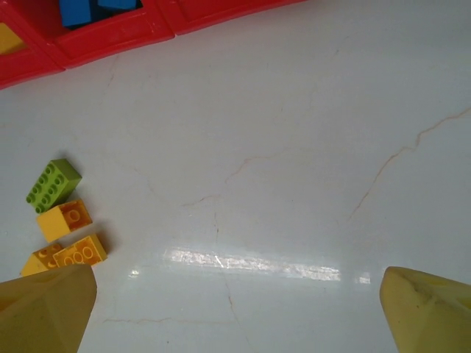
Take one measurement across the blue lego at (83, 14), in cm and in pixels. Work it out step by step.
Physical size ≈ 4.1 cm
Edges: (61, 14), (108, 14)
Apparent size = 108 - 61 = 47 px
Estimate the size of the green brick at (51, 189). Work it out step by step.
Physical size ≈ 6.7 cm
Edges: (36, 211), (70, 164)
Apparent size = sqrt((70 - 36)^2 + (211 - 164)^2) = 58 px
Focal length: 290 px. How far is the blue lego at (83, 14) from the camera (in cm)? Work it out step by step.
Distance = focal length * physical size / apparent size = 290 * 4.1 / 47 = 25.3 cm
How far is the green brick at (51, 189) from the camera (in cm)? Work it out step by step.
Distance = focal length * physical size / apparent size = 290 * 6.7 / 58 = 33.5 cm
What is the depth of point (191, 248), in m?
0.297
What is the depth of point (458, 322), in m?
0.064
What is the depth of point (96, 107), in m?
0.303
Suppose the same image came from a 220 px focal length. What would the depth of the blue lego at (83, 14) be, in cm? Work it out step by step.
Distance = focal length * physical size / apparent size = 220 * 4.1 / 47 = 19.2 cm
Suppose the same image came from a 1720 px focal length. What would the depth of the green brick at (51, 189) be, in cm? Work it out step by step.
Distance = focal length * physical size / apparent size = 1720 * 6.7 / 58 = 198.7 cm
